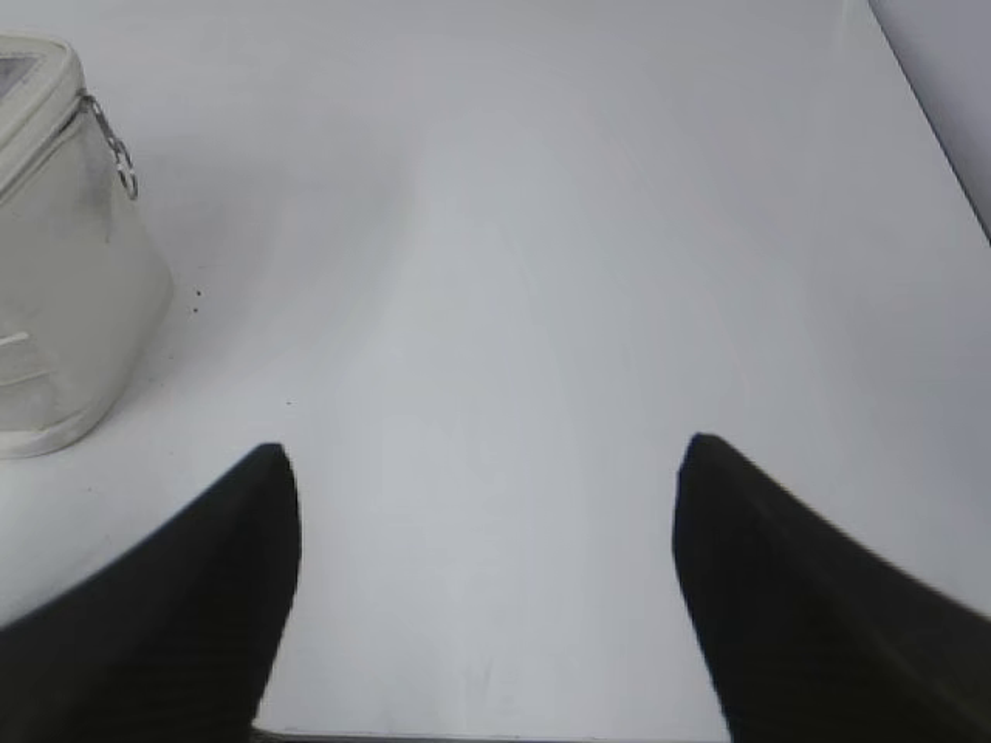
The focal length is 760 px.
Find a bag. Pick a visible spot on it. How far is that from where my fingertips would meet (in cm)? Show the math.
Where the fingertips would meet: pixel (491, 502), depth ≈ 12.1 cm
Bag: pixel (62, 263), depth ≈ 33.3 cm
Ahead = object depth − fingertip depth = 33.3 − 12.1 = 21.2 cm
Right of the fingertips ≈ -18.9 cm
Down from the fingertips ≈ -6.0 cm
Total distance = √(ahead² + right² + down²) = √(21.2² + (-18.9)² + (-6.0)²) = 29.0 cm
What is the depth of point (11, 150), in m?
0.30
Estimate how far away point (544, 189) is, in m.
0.47
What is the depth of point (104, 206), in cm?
35.7
